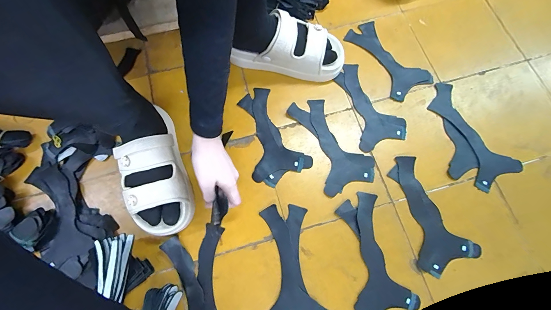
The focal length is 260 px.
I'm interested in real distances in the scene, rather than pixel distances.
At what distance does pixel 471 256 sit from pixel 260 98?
1.584 ft

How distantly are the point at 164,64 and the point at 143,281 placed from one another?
42.9 cm

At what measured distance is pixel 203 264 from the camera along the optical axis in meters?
0.450

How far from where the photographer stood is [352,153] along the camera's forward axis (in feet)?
1.649

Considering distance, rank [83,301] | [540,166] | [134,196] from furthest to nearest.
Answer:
[540,166] → [134,196] → [83,301]

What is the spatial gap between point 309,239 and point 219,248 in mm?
160

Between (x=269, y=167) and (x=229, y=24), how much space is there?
0.265 metres

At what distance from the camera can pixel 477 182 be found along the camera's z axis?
0.478 m

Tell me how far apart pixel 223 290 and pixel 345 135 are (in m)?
0.362

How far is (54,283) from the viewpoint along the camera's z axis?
0.258 m

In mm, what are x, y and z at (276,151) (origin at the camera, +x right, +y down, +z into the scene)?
(1, -8, 511)

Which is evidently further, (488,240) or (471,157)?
(471,157)

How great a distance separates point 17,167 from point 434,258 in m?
0.790

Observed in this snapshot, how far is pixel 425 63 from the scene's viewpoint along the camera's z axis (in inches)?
22.02

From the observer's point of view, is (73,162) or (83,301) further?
(73,162)

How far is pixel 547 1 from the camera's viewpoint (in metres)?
0.605

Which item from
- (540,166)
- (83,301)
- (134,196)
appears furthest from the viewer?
(540,166)

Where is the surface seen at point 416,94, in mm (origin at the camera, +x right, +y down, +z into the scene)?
(295, -125, 537)

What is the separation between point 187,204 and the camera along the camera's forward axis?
0.452m

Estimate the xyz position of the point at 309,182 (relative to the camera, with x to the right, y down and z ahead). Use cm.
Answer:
(6.5, 5.3, 49.2)

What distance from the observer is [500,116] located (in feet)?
1.675

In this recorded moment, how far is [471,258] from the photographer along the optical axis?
44.2 cm
